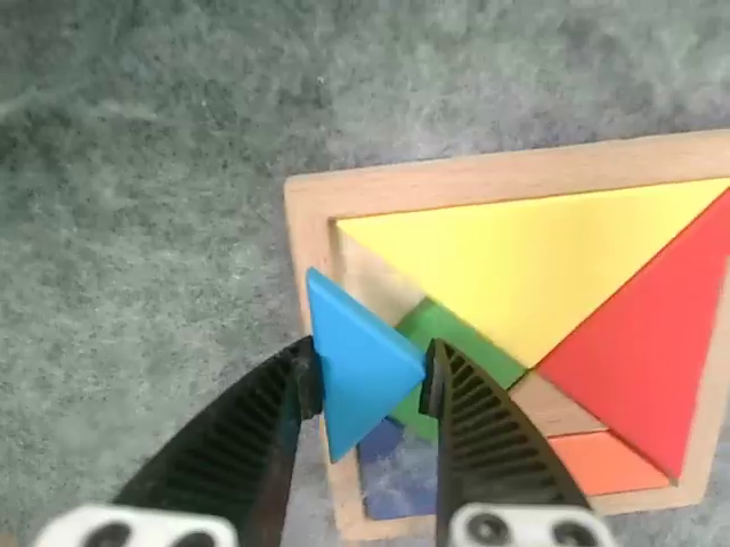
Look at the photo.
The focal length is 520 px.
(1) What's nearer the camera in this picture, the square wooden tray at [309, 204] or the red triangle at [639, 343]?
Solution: square wooden tray
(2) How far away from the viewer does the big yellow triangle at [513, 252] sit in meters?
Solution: 0.135
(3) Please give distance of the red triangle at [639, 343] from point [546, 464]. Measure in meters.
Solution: 0.082
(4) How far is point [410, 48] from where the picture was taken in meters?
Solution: 0.124
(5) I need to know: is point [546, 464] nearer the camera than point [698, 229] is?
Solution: yes
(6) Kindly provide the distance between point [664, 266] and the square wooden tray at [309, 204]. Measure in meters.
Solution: 0.097
